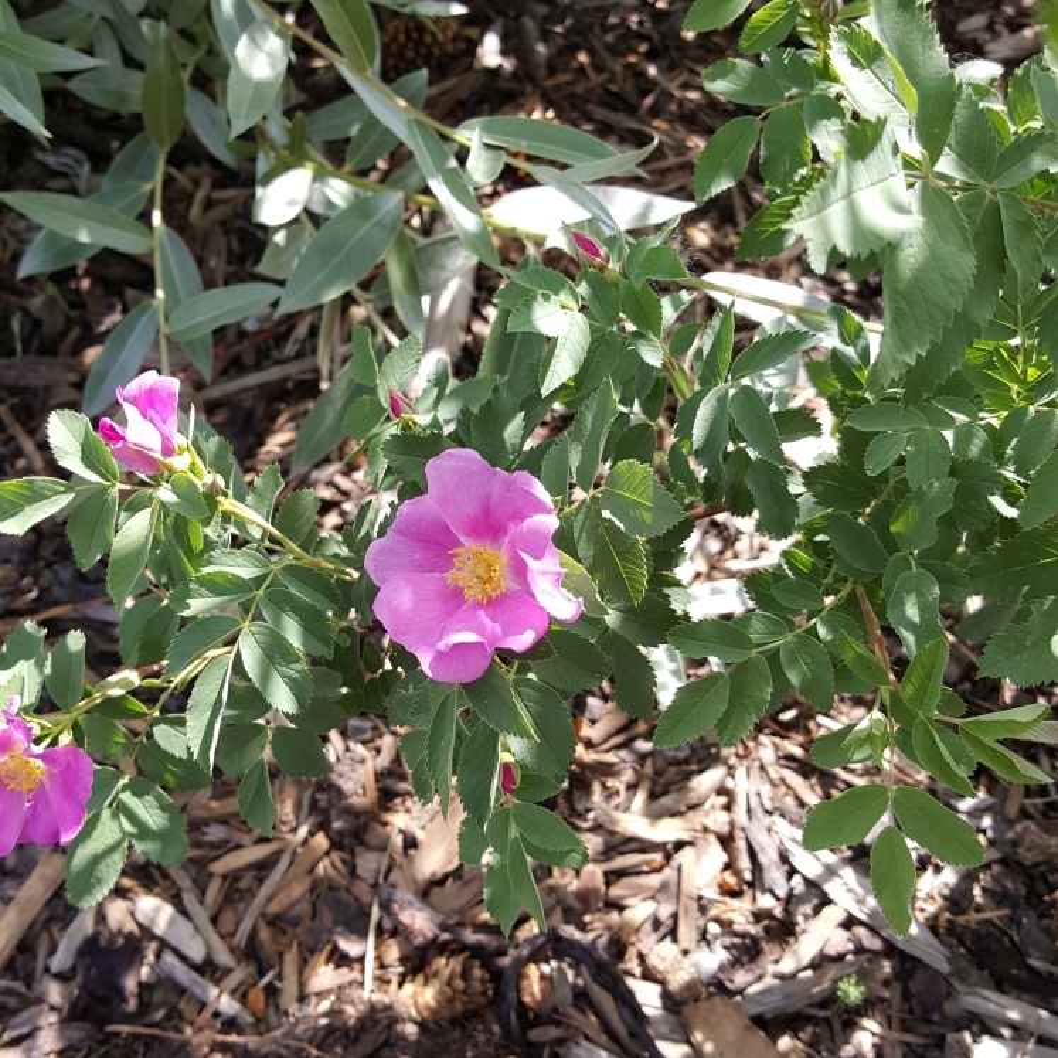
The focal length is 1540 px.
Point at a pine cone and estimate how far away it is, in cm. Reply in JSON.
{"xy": [446, 989], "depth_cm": 48.0}
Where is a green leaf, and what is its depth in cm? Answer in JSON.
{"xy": [924, 282], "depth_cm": 29.4}
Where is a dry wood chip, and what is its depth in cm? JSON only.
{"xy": [857, 895], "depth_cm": 49.5}
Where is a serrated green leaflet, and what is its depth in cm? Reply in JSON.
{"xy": [892, 878], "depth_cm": 34.8}
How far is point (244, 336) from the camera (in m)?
0.612
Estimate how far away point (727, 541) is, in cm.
55.5
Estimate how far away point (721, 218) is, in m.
0.614
